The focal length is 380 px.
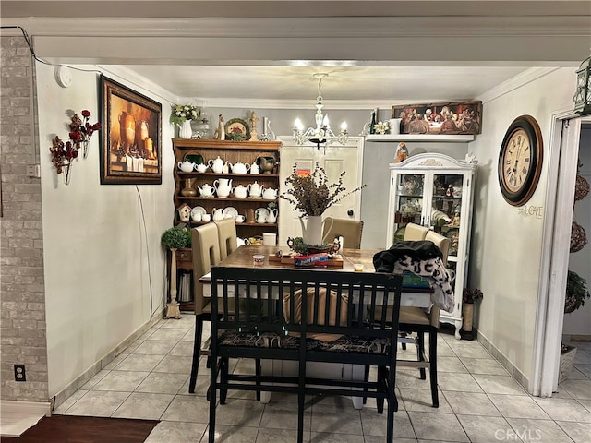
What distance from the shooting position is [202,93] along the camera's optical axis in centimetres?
404

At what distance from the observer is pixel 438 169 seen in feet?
12.1

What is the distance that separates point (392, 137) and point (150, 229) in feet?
8.85

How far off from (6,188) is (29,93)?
1.86 feet

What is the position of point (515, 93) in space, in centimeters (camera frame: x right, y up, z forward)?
(180, 105, 308)

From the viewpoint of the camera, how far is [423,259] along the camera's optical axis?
2201 millimetres

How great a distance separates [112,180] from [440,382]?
2949 mm

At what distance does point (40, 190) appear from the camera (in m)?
2.20

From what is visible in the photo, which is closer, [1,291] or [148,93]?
[1,291]

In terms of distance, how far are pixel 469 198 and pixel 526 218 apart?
820 mm

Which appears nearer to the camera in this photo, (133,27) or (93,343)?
(133,27)

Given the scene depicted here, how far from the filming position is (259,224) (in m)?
4.28

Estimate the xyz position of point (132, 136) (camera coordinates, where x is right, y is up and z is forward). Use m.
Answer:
(-1.40, 0.73, 3.23)

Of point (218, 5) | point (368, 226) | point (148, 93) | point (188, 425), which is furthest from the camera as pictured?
point (368, 226)

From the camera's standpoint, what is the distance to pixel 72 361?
253 cm

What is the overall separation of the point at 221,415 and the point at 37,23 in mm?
2498

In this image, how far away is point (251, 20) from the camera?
1.96 m

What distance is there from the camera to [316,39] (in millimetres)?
1959

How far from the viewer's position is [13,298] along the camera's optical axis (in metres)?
2.27

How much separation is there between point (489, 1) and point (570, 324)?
3460mm

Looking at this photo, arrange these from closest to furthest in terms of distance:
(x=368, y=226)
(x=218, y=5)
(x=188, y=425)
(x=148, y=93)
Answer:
(x=218, y=5), (x=188, y=425), (x=148, y=93), (x=368, y=226)

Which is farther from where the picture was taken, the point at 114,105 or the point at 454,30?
the point at 114,105

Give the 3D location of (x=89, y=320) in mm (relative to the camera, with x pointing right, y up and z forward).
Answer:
(-1485, -714, 2711)
